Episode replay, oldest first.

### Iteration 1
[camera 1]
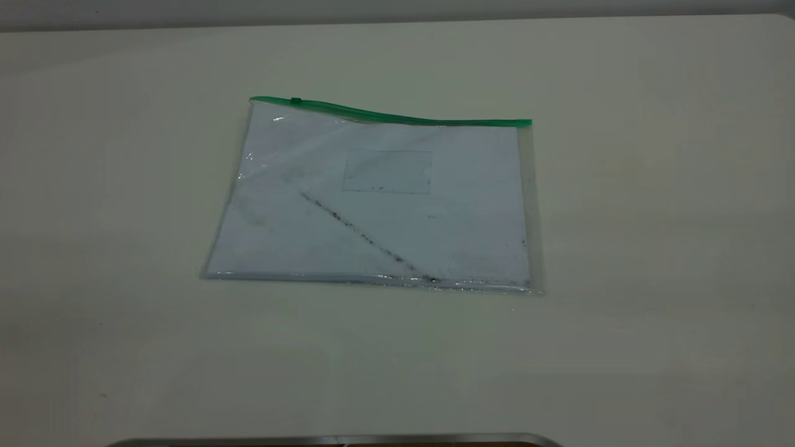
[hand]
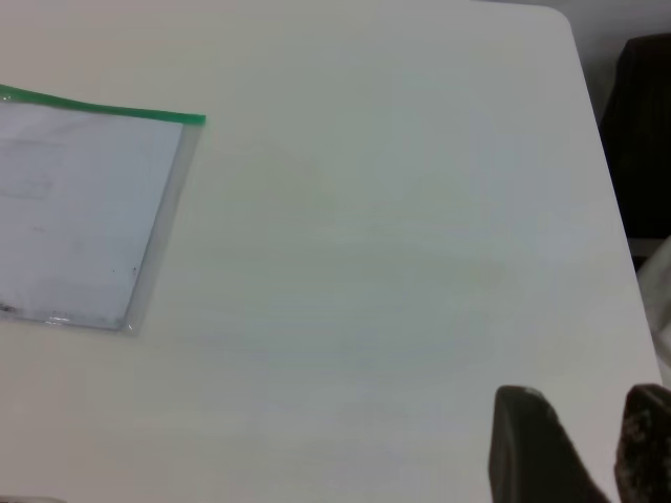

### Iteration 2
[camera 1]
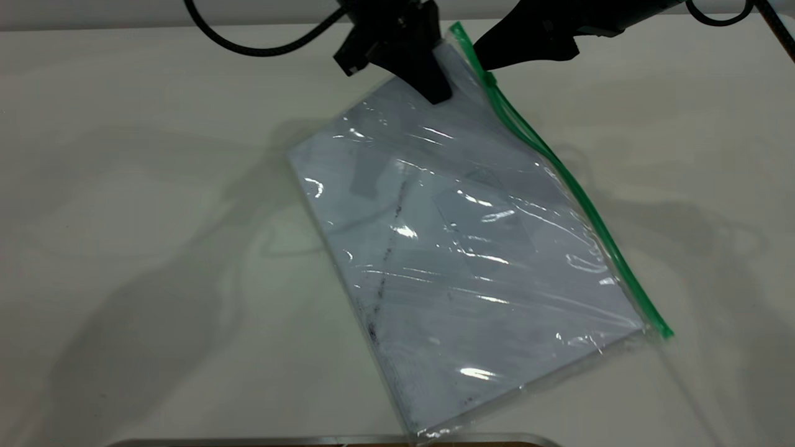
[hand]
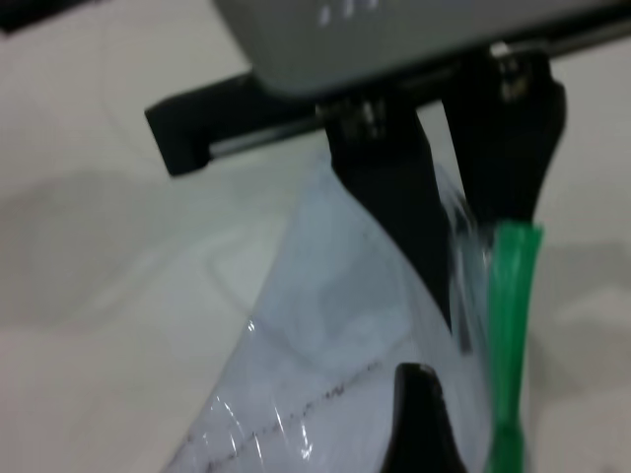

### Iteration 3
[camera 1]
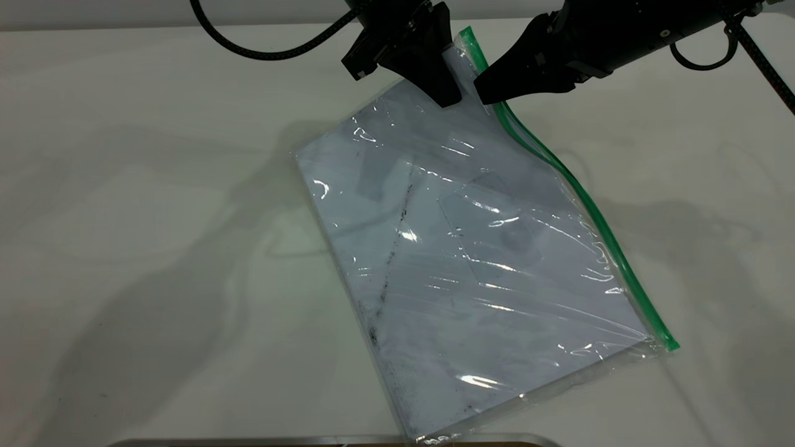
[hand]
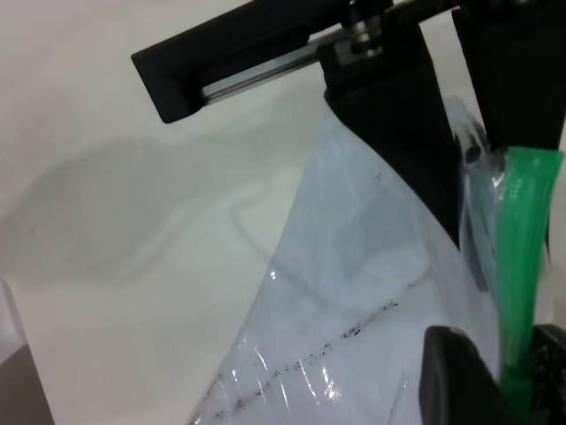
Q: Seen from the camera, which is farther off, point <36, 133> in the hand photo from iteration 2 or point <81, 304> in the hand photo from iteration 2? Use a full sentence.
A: Between point <36, 133> in the hand photo from iteration 2 and point <81, 304> in the hand photo from iteration 2, the object deeper in the scene is point <36, 133> in the hand photo from iteration 2.
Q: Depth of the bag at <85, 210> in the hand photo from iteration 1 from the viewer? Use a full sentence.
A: Measured from the camera, the bag at <85, 210> in the hand photo from iteration 1 is 55.5 cm away.
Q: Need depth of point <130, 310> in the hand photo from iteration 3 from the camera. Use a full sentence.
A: The camera is separated from point <130, 310> in the hand photo from iteration 3 by 35.4 cm.
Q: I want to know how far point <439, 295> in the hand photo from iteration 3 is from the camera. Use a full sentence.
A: The estimated depth of point <439, 295> in the hand photo from iteration 3 from the camera is 27.6 cm.
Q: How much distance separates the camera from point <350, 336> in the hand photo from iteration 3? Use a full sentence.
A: Point <350, 336> in the hand photo from iteration 3 appears at a camera distance of 28.9 cm.
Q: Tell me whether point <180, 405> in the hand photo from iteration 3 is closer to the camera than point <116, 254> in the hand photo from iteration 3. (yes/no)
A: Yes
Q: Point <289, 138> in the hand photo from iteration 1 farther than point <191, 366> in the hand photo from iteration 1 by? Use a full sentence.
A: Measured from the camera, point <289, 138> in the hand photo from iteration 1 sits behind point <191, 366> in the hand photo from iteration 1 by 12.9 cm.
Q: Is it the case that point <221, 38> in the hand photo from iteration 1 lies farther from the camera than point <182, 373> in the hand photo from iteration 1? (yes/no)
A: Yes
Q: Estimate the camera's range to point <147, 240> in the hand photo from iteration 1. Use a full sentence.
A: The image puts point <147, 240> in the hand photo from iteration 1 at a depth of 54.2 cm.
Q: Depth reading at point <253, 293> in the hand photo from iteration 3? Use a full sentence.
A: The camera's distance to point <253, 293> in the hand photo from iteration 3 comes out to 32.2 cm.
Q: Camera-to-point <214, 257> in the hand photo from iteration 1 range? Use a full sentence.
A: The distance between the lens and point <214, 257> in the hand photo from iteration 1 is 53.8 cm.
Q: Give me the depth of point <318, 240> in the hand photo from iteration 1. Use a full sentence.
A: Point <318, 240> in the hand photo from iteration 1 is at a depth of 55.4 cm.
